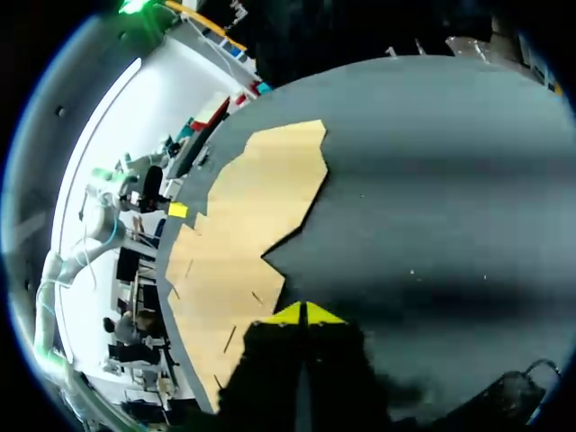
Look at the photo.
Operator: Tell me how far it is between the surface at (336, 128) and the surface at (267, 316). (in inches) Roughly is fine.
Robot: About 9 in.
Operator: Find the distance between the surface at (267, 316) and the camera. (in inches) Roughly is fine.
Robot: About 6 in.
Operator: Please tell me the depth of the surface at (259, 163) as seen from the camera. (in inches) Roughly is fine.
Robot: About 10 in.
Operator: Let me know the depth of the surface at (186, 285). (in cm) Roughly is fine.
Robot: About 29 cm.
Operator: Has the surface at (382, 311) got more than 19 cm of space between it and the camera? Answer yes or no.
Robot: No.
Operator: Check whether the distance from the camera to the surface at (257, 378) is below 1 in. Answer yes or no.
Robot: No.
